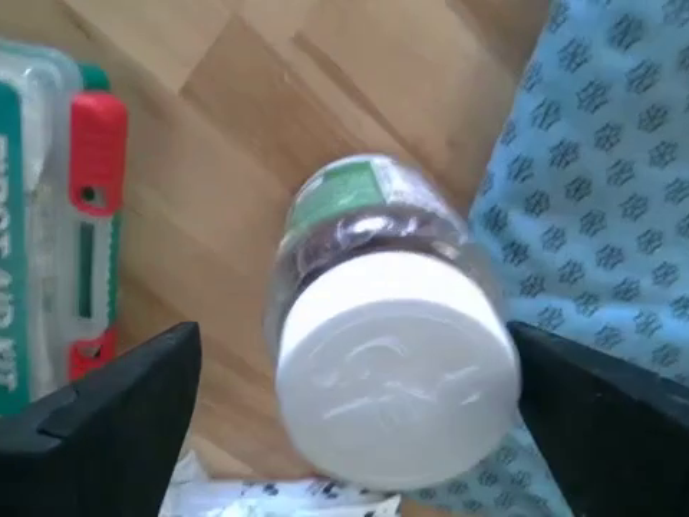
Question: Not the length, the width: how wide is the white cap, in centimeters?
Answer: approx. 4.8 cm

